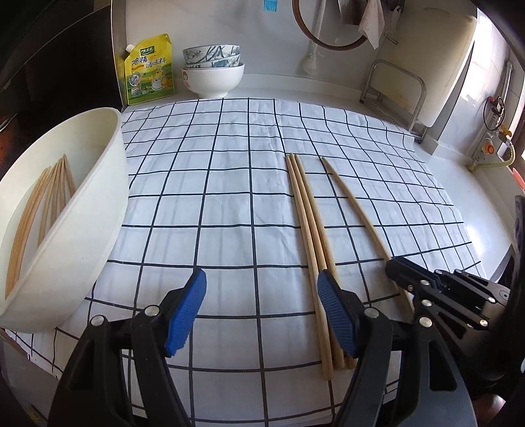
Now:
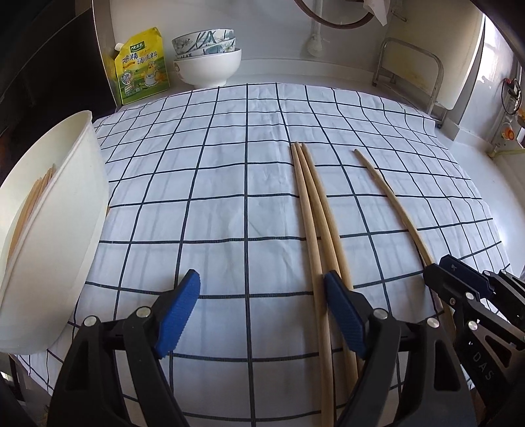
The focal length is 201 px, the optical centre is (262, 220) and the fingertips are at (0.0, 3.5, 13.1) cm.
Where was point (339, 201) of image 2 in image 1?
[324, 201]
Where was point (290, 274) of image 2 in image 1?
[287, 252]
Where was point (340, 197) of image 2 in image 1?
[324, 198]
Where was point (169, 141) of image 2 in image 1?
[180, 144]
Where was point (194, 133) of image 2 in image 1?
[203, 139]
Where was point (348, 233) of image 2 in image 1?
[331, 225]
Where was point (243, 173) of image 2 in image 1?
[248, 176]
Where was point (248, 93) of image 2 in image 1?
[249, 107]
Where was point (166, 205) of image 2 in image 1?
[184, 197]
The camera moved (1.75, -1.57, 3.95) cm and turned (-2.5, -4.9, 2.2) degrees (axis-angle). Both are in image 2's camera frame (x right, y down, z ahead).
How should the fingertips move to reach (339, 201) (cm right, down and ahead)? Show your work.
Same point in image 1: (324, 201)
Lens distortion: small
Without the rotation = (324, 201) rotated by (2.5, 4.9, -2.2) degrees = (343, 189)
Shift in y = 189 − 201 = -12 px
Pixels from centre = 189 − 220 = -31 px
Depth = (focal length × move down − pixels from centre × move ahead) / shift = (201 × (-1.57) − (-31) × 3.95) / (-12) = (-315.57 − (-122.45)) / (-12) = -193.12 / (-12) = 16.1 cm
Right of the camera ≈ 6.6 cm
Down from the camera ≈ -1.6 cm
From the fingertips = (right, down, depth) − fingertips = (6.6, -1.6, 16.1) − (0.0, 3.5, 13.1) = (6.6, -5.1, 3.0) cm
Between the fingers? no
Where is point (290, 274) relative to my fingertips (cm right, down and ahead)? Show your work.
Same point in image 1: (287, 252)
Lens distortion: small
Without the rotation = (287, 252) rotated by (2.5, 4.9, -2.2) degrees = (306, 242)
Shift in y = 242 − 274 = -32 px
Pixels from centre = 242 − 220 = 22 px
Depth = (focal length × move down − pixels from centre × move ahead) / shift = (201 × (-1.57) − 22 × 3.95) / (-32) = (-315.57 − 86.9) / (-32) = -402.47 / (-32) = 12.6 cm
Right of the camera = (x − centre x) × depth / focal length = (290 − 262) × 12.6 / 201 = 1.8 cm
Down from the camera = (y − centre y) × depth / focal length = (274 − 220) × 12.6 / 201 = 3.4 cm
From the fingertips = (right, down, depth) − fingertips = (1.8, 3.4, 12.6) − (0.0, 3.5, 13.1) = (1.8, -0.1, -0.5) cm
Between the fingers? yes
